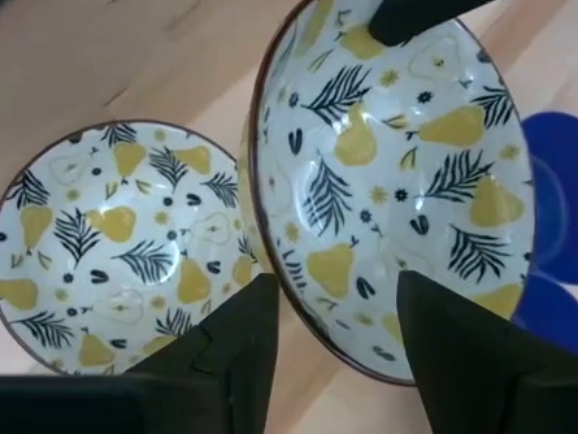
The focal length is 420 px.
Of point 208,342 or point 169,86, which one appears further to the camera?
point 169,86

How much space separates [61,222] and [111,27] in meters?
0.130

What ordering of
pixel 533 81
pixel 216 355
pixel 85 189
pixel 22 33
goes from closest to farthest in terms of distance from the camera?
pixel 216 355 < pixel 85 189 < pixel 22 33 < pixel 533 81

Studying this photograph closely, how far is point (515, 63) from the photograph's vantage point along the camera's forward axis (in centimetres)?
34.7

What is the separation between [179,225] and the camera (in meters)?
0.244

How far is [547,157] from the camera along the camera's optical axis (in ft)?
1.048

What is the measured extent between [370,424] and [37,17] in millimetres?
323

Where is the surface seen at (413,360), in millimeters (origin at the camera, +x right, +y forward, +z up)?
(29, 95, -33)

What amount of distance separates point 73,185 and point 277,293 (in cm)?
16.3

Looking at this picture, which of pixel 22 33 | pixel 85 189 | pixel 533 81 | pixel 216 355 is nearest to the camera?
pixel 216 355

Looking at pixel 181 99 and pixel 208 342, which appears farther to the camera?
pixel 181 99

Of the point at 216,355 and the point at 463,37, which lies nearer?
the point at 216,355

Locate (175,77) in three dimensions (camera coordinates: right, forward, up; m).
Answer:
(-0.072, 0.270, 0.089)

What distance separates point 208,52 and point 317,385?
22.5 cm

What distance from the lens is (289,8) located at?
300mm

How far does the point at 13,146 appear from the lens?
0.787 feet

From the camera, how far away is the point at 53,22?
25.6 centimetres

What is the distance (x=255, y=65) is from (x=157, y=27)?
6.6 cm

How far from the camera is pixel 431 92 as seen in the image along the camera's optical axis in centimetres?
15.3

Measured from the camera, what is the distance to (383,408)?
26.9 centimetres

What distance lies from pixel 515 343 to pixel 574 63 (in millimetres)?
404

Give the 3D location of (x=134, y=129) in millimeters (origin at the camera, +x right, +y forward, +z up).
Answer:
(-74, 204, 42)

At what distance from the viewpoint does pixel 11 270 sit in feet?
0.610
